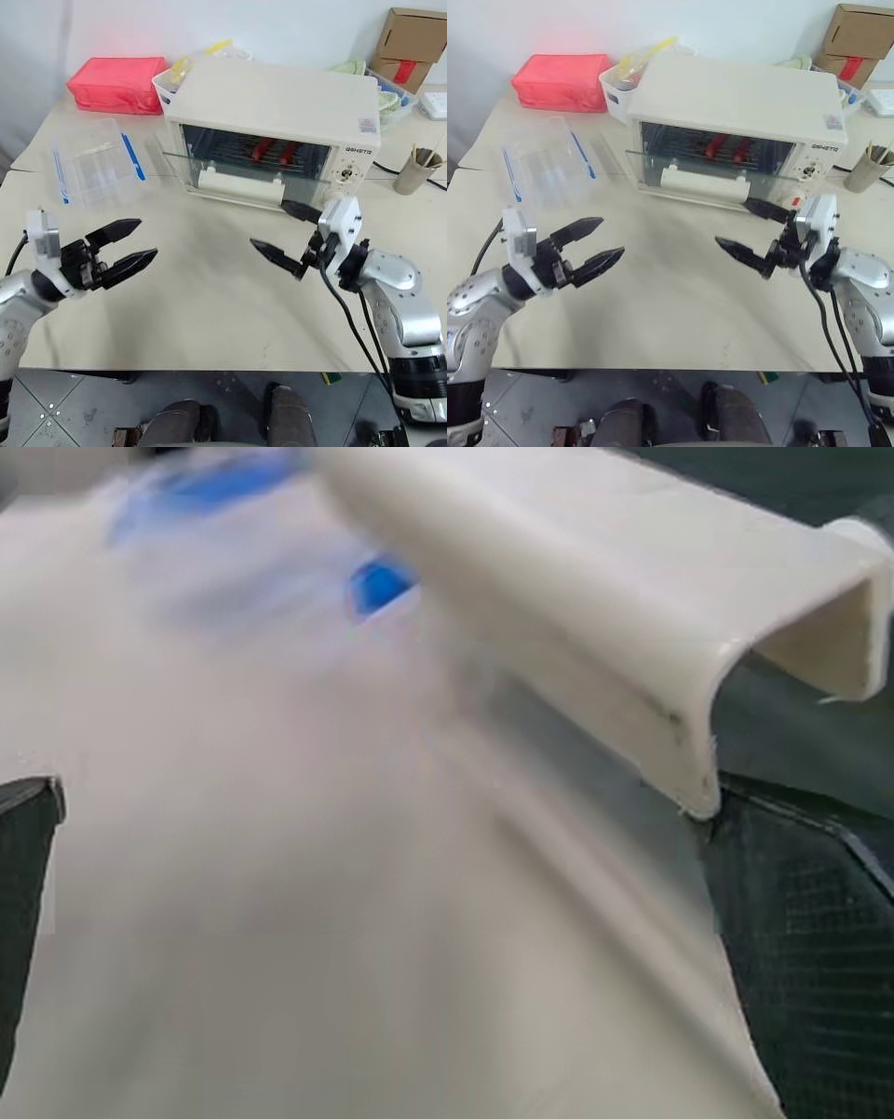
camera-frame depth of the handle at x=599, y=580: 4.0 inches
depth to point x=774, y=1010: 3.5 inches
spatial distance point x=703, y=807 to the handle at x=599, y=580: 1.1 inches
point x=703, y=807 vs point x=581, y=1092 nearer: Point x=703, y=807
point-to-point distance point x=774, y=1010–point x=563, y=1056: 6.7 inches
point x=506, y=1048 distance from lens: 9.9 inches
